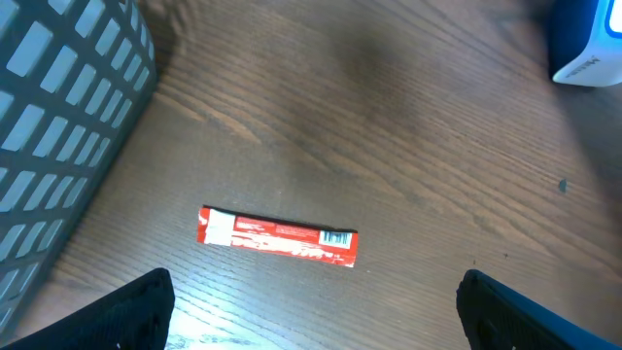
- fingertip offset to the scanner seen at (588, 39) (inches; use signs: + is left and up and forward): (-11.1, +2.2, +11.0)
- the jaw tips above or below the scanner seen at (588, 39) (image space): below
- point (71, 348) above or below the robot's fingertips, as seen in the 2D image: below
